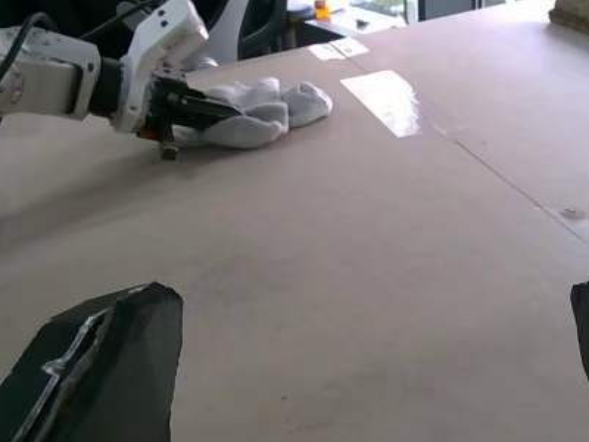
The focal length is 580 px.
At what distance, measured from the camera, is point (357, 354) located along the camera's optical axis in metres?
0.28

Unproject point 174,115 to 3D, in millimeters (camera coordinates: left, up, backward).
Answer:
(97, 85, -474)

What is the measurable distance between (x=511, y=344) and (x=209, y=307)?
161 millimetres

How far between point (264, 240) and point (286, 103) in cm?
17.4

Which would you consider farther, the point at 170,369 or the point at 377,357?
the point at 377,357

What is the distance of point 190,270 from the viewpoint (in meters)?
0.36

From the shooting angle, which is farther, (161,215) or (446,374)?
(161,215)

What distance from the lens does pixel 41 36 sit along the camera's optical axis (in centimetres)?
42.8

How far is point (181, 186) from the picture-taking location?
0.45m

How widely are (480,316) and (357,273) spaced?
0.07 metres

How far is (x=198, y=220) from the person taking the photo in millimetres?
406

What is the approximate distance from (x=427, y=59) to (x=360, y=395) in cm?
43.7

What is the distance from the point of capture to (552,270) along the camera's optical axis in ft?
0.99

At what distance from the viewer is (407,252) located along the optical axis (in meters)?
0.34

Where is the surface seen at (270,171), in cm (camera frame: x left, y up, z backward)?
(1.9, 3.8, -45.0)

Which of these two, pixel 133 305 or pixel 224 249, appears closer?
pixel 133 305

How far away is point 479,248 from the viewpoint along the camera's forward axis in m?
0.33

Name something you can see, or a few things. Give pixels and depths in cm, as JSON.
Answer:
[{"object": "socks", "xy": [271, 105], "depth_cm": 50.1}]
